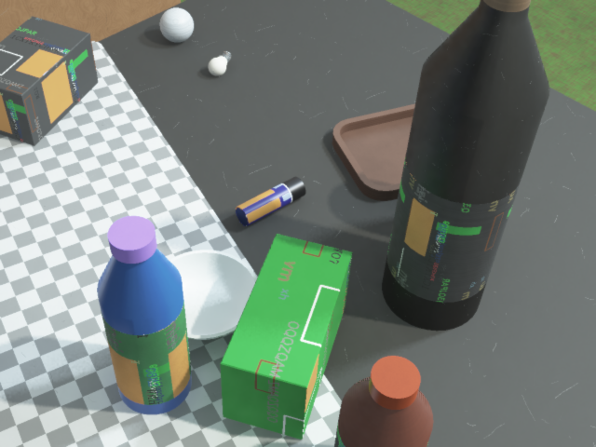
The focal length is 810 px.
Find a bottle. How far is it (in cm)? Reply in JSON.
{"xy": [144, 319], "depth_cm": 53.9}
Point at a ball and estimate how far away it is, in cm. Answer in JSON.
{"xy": [176, 25], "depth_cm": 94.3}
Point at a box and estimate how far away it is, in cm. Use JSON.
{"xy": [285, 336], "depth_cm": 59.2}
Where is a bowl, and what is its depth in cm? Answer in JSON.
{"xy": [213, 291], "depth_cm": 70.7}
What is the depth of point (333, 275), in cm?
63.3
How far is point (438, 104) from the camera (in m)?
0.540
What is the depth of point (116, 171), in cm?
81.1
